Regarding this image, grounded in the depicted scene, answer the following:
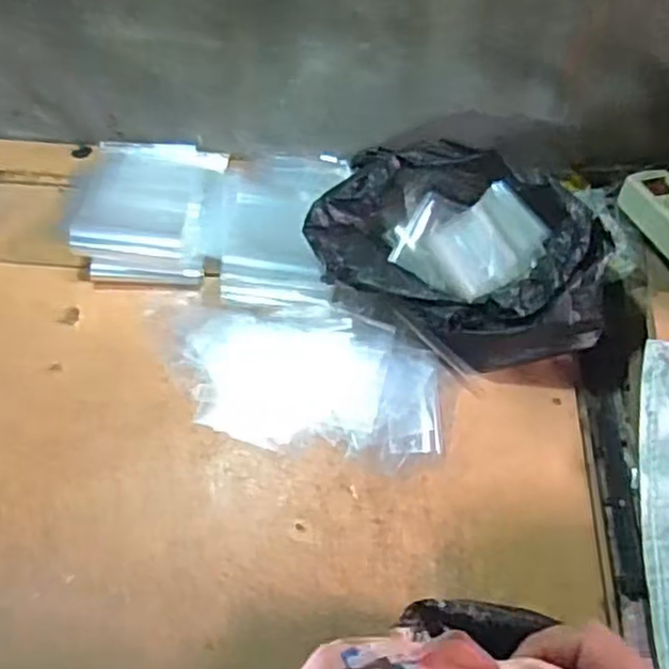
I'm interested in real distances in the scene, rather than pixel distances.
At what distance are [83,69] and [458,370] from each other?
0.520 meters

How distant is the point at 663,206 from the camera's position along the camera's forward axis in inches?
30.19

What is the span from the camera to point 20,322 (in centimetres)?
74.6

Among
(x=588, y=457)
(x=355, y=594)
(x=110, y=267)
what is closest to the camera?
(x=355, y=594)

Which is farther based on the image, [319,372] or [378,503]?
[319,372]

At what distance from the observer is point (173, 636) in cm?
57.0

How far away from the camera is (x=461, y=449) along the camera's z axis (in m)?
0.674

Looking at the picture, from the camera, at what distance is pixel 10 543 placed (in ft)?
1.986

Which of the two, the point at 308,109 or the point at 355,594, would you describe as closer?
the point at 355,594

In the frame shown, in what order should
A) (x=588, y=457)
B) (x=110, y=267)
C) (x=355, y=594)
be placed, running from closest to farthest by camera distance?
(x=355, y=594), (x=588, y=457), (x=110, y=267)

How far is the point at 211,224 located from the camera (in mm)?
793

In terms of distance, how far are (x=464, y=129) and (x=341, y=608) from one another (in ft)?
1.701

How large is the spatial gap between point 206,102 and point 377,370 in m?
0.369

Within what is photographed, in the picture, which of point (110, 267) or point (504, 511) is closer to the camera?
point (504, 511)

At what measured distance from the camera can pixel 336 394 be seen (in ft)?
2.313

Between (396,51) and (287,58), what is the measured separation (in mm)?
113

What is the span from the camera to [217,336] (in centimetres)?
73.3

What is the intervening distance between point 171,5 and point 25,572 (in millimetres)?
537

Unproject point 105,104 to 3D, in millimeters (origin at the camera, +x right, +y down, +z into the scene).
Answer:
(-265, -266, 832)

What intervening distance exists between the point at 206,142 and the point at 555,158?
16.18 inches

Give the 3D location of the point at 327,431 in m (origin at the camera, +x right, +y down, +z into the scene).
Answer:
(-0.007, 0.093, 0.686)

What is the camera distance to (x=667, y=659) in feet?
1.807

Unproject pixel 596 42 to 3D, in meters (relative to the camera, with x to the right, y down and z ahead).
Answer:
(0.253, -0.281, 0.692)
